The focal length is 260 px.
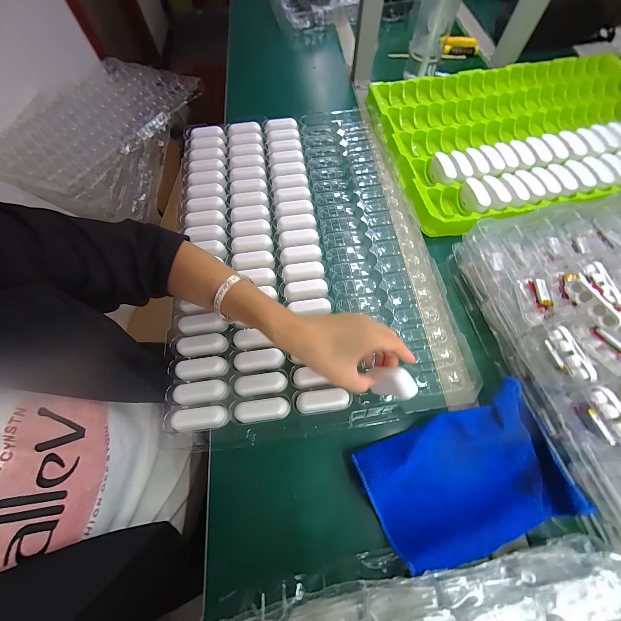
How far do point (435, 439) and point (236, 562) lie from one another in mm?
252

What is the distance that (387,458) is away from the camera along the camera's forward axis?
285 millimetres

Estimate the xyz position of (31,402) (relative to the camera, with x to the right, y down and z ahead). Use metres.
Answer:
(-0.203, 0.067, 0.191)

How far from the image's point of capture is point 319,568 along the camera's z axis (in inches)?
10.58

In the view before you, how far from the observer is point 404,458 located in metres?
0.281

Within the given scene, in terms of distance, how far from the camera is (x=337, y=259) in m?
0.422

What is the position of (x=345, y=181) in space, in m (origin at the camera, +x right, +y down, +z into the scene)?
(0.065, -0.239, 0.485)

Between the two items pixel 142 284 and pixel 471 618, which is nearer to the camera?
pixel 471 618

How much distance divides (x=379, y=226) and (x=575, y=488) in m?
0.401

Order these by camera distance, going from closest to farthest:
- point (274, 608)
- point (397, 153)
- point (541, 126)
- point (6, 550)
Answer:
point (6, 550) → point (274, 608) → point (397, 153) → point (541, 126)

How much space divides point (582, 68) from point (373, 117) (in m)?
0.516

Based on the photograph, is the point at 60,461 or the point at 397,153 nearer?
the point at 60,461

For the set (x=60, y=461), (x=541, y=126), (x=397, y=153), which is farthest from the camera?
(x=541, y=126)

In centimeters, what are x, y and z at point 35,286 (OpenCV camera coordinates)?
(-19.2, -1.7, 18.3)

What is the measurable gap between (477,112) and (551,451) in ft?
2.099

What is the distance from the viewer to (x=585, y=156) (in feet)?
1.500

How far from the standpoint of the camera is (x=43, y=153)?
2.402 ft

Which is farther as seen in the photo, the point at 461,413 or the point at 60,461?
the point at 461,413

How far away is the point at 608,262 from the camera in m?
0.364

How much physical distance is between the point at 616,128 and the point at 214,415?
32.41 inches

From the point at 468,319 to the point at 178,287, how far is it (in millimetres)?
416

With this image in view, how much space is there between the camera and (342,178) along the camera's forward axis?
0.492 m

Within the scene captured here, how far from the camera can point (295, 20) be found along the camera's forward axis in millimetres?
747
